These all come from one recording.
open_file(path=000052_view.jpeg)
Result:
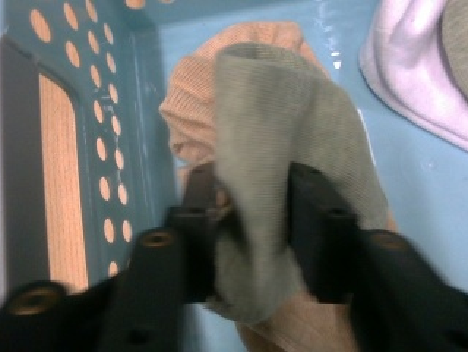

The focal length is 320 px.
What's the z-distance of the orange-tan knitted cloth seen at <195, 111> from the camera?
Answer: 0.128 m
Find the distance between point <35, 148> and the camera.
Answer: 0.081 m
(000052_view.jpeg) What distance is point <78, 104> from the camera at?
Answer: 0.107 m
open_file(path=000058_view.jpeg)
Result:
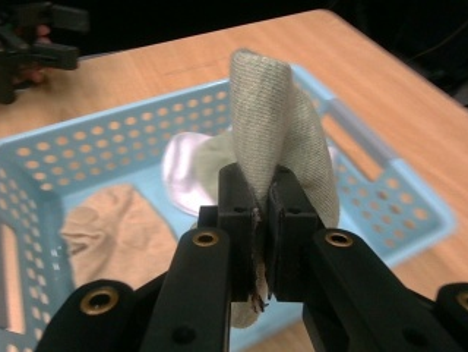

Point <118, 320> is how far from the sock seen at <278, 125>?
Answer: 0.065 m
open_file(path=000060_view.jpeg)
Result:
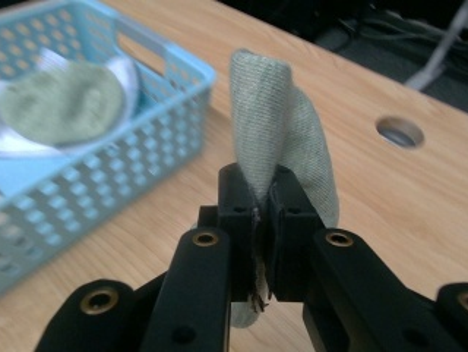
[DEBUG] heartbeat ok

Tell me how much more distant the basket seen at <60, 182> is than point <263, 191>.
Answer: 0.092 m
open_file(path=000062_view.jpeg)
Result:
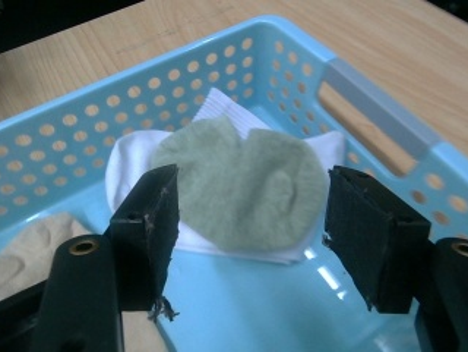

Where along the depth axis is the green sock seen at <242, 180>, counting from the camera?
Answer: 0.205 m
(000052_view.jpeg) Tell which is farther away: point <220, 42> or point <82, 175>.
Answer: point <220, 42>
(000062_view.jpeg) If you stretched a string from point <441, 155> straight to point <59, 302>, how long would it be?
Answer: 0.175 m
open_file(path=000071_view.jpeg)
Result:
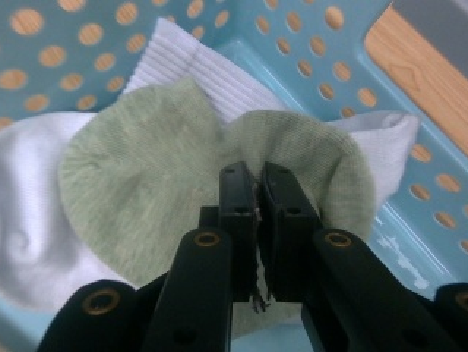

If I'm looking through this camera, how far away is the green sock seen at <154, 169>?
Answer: 0.124 m
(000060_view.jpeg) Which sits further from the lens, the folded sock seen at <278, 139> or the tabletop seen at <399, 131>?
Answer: the tabletop
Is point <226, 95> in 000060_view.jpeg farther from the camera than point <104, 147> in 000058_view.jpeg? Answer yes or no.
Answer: yes
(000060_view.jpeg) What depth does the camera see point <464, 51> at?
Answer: 1.607 m
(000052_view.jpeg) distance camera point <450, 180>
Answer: 0.147 m
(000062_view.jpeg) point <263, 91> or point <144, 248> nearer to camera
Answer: point <144, 248>
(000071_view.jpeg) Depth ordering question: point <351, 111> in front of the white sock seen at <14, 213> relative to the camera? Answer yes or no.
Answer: no
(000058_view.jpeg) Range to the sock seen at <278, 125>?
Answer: 0.093 m
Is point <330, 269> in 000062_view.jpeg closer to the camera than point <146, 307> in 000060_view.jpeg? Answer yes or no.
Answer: no
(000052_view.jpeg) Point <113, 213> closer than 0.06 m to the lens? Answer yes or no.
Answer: no
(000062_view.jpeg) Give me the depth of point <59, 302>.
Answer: 0.052 m
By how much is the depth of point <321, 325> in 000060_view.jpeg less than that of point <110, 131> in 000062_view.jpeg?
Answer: 0.152 m
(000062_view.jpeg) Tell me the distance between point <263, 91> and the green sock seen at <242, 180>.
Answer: 0.101 m
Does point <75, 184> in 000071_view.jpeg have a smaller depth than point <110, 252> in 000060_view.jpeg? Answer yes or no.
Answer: yes
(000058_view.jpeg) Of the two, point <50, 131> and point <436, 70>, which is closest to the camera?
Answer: point <50, 131>
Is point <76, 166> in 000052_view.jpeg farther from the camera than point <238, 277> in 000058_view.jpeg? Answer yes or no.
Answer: yes
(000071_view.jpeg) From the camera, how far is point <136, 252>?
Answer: 0.107 m
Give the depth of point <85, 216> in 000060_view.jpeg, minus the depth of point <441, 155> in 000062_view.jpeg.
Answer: 0.065 m
